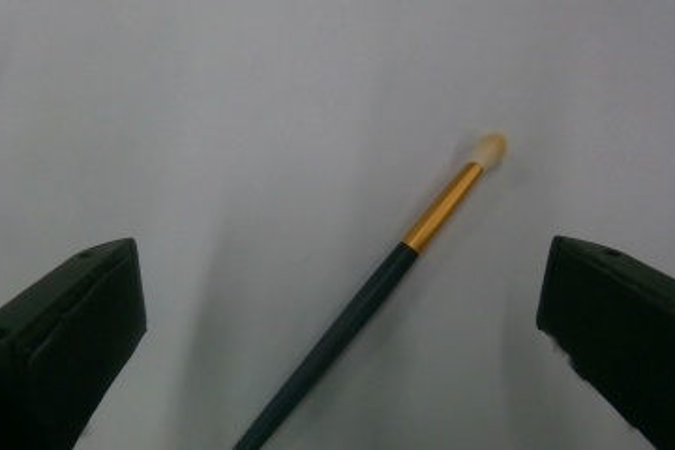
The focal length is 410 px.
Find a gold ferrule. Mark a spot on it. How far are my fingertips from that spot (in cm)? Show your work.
Where the fingertips would meet: at (335, 251), depth ≈ 11.4 cm
Gold ferrule: at (441, 209), depth ≈ 13.1 cm
Ahead = object depth - fingertip depth = 13.1 - 11.4 = 1.7 cm
Right of the fingertips ≈ 3.6 cm
Down from the fingertips ≈ -1.3 cm
Total distance = √(ahead² + right² + down²) = √(1.7² + 3.6² + (-1.3)²) = 4.2 cm
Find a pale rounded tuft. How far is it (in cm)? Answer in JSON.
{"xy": [492, 147], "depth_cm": 13.7}
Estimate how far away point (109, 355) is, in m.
0.076
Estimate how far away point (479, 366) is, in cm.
12.8
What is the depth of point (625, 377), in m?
0.071
